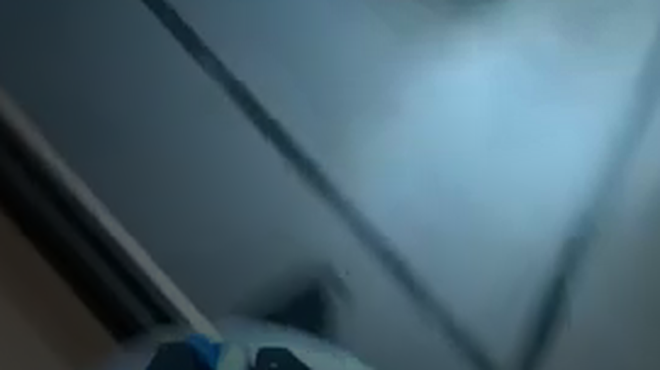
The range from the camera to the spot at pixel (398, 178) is two hundred fourteen centimetres.
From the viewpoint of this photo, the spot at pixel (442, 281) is two hundred three centimetres away.
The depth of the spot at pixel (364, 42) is two hundred thirty-nine centimetres.
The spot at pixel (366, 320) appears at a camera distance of one hundred seventy-seven centimetres.
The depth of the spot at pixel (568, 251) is two hundred fifty-one centimetres.
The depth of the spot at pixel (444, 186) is two hundred twenty-seven centimetres.
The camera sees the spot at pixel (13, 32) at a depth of one hundred fifty-three centimetres.
